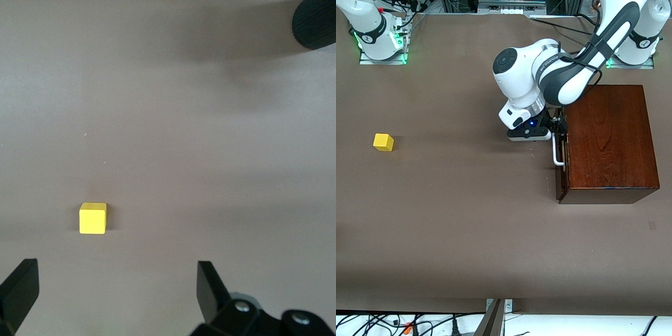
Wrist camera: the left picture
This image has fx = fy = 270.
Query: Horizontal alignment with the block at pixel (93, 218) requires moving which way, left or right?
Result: Left
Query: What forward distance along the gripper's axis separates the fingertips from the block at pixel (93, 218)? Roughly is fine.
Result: 36 cm
